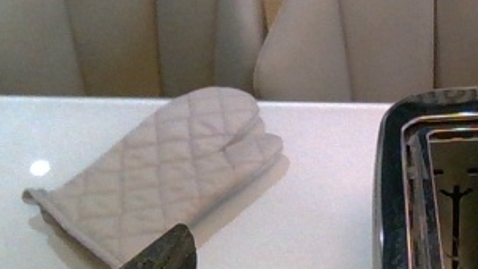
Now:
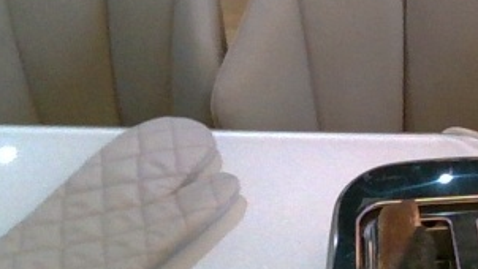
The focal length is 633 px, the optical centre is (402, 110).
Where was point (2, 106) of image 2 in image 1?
[56, 89]
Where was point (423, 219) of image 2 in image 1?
[462, 129]
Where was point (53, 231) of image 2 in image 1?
[113, 177]
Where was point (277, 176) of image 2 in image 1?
[317, 139]
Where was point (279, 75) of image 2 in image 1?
[317, 53]
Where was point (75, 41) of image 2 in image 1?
[124, 29]
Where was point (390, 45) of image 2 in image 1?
[421, 28]
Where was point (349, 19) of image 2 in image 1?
[382, 3]
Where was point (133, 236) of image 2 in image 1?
[187, 182]
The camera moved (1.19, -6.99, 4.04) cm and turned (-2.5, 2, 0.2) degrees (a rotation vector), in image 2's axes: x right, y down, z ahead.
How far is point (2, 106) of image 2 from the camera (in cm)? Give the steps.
In image 1: (56, 89)
Lens distortion: too large to triangulate
Estimated depth: about 94.0 cm
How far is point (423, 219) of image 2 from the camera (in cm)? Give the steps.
In image 1: (462, 129)
Lens distortion: small
With the camera's turn undone = (462, 129) rotated by (2.5, -2, -0.2) degrees = (440, 101)
Disparity in y = 101 - 219 = -118 px
Pixels from centre = 101 - 110 = -9 px
Depth = (focal length * move down - pixels from centre * move ahead) / disparity = (633 * (-6.99) - (-9) * 4.04) / (-118) = (-4424.67 - (-36.36)) / (-118) = -4388.31 / (-118) = 37.2 cm
